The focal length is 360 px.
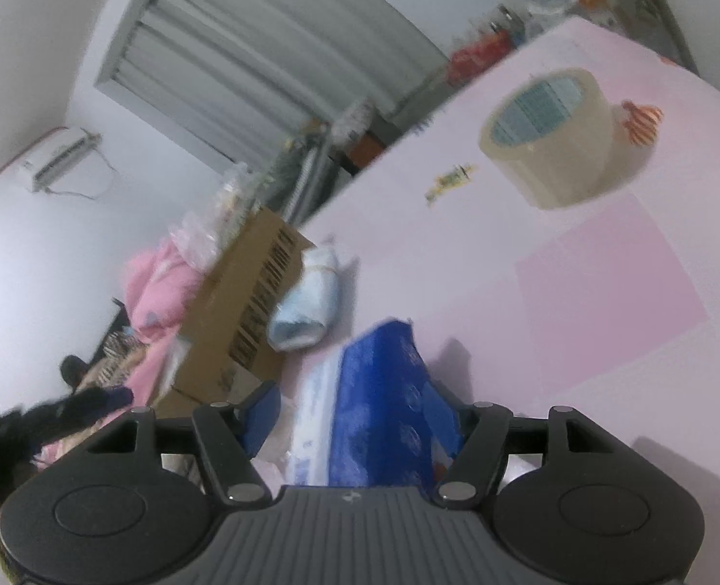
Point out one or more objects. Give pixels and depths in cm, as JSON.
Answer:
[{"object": "box", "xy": [252, 310], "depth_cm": 39.6}]

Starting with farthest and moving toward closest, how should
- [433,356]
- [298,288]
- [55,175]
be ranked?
[55,175] → [298,288] → [433,356]

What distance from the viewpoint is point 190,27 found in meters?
2.13

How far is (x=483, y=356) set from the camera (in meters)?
0.19

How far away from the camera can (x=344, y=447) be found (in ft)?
0.50

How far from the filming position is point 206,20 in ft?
6.76

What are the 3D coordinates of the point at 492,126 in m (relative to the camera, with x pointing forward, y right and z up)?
(0.222, 0.093, 0.116)

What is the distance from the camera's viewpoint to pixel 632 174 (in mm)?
161

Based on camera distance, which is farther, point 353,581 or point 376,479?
point 376,479

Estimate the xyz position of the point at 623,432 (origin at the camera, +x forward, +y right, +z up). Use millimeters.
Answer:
(107, 105, -54)

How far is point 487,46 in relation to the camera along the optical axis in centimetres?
153.7

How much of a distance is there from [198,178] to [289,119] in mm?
950

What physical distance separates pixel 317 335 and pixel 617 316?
9.89 inches

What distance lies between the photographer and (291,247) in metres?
0.49

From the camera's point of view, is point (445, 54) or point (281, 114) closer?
point (445, 54)

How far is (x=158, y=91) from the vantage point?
2.51 meters

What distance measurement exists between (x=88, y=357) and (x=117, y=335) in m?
1.57

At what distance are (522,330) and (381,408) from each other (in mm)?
86
